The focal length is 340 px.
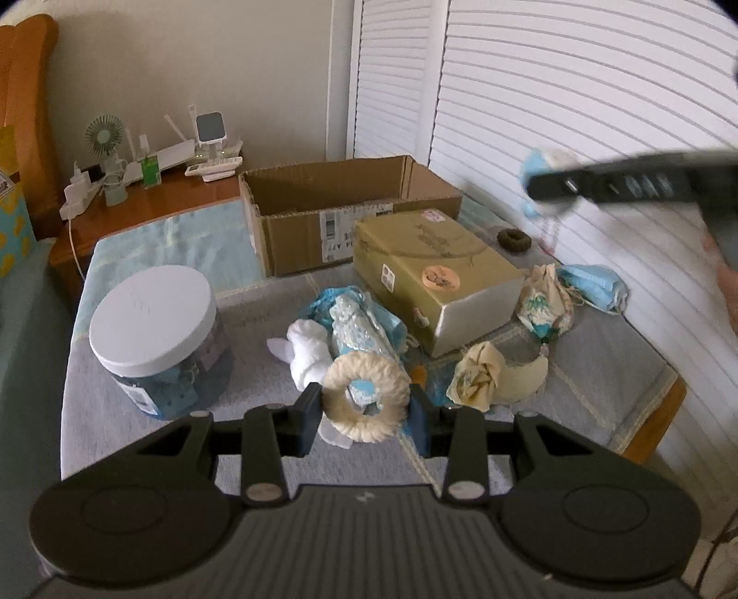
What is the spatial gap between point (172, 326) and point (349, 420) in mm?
129

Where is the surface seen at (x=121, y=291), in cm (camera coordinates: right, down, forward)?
(-18.0, -1.4, 20.8)

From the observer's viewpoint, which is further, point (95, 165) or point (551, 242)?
point (95, 165)

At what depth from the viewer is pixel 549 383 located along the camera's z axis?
25.4 centimetres

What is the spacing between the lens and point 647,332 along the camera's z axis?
302 mm

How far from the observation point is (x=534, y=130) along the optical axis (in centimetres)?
37.6

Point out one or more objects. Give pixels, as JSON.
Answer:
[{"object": "open cardboard box", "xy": [341, 208]}, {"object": "cream yarn ring", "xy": [366, 396]}]

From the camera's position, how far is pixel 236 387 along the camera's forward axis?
0.240 metres

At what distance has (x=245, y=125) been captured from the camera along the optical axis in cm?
83.6

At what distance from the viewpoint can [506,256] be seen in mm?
371

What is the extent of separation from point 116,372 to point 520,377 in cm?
28.9

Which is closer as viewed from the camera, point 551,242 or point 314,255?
point 314,255

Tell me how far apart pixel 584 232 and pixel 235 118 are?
2.945 feet

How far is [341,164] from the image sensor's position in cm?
40.8

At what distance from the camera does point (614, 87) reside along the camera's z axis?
24.5 centimetres

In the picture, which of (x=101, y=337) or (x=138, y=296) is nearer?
(x=101, y=337)

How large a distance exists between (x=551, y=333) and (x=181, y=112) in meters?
0.973

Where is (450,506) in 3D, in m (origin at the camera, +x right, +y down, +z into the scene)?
(0.016, 0.037, 0.056)
